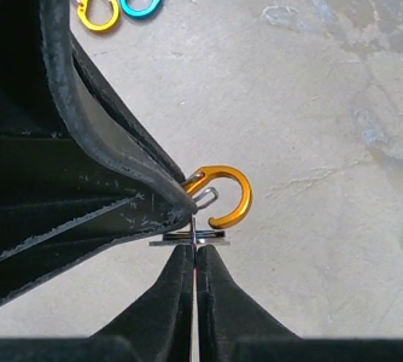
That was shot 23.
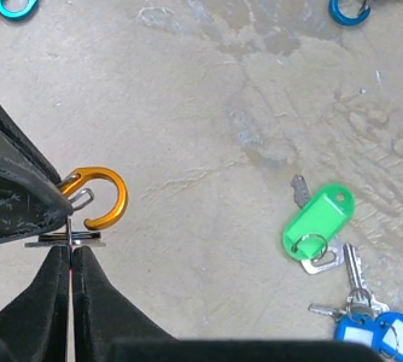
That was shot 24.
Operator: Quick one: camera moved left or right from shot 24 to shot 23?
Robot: left
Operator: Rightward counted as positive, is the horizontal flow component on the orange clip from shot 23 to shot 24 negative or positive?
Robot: negative
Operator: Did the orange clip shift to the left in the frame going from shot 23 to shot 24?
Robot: yes
